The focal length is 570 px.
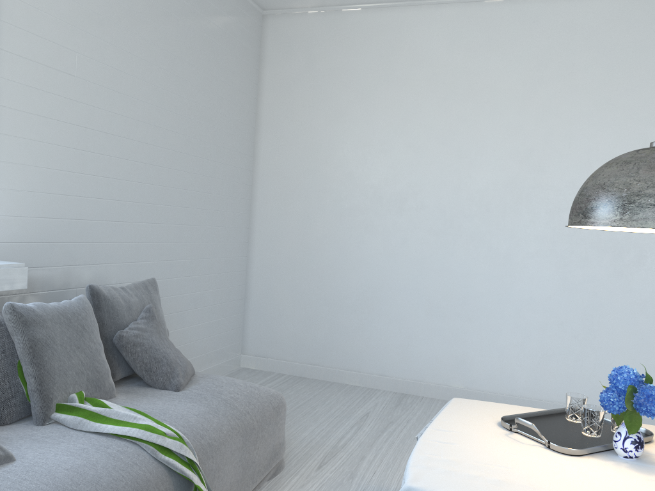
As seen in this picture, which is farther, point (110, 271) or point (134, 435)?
point (110, 271)

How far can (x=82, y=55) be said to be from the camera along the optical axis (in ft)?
11.7

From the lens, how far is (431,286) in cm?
531

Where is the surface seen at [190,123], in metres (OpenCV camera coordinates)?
(-1.15, -1.11, 4.75)

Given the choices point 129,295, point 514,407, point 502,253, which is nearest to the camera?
point 514,407

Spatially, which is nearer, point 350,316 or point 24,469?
point 24,469

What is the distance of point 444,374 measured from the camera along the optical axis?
5.29 metres

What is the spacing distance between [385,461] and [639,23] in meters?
4.07

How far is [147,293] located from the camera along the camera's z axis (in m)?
3.69

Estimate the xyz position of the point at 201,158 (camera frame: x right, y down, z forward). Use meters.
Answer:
(-1.10, -0.85, 4.96)

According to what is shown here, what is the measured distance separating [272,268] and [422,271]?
60.9 inches

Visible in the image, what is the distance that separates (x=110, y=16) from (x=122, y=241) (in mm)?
1524

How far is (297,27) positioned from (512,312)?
3.47 meters

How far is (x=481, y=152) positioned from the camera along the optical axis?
5.13 meters

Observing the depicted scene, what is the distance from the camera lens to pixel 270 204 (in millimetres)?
5826

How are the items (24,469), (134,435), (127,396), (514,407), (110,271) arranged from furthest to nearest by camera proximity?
(110,271), (127,396), (514,407), (134,435), (24,469)

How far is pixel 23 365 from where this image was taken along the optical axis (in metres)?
2.62

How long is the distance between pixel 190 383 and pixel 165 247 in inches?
61.0

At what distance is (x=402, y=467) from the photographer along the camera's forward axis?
369 centimetres

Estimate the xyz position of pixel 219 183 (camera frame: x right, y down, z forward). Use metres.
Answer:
(-1.00, -0.68, 5.28)

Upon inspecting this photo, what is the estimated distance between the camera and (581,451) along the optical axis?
85.3 inches

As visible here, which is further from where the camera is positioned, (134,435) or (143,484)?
(134,435)

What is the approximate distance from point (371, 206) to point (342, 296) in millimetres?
937
